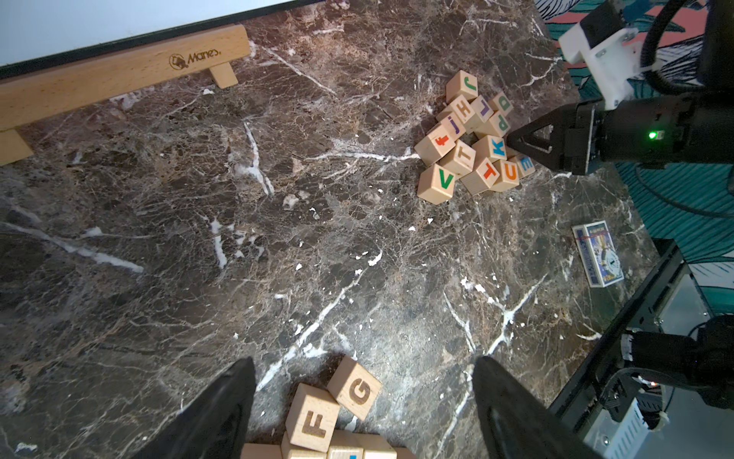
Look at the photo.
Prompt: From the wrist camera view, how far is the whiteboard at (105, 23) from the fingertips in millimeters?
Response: 247 millimeters.

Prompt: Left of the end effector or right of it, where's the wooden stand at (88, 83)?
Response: Left.

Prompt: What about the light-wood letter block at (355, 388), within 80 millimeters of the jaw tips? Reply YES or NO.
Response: NO.

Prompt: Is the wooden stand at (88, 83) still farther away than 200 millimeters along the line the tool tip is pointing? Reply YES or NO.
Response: NO.

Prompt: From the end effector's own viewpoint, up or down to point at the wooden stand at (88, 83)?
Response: Up.

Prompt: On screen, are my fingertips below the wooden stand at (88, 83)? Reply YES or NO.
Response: YES.

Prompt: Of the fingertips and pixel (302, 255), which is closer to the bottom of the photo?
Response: The fingertips.

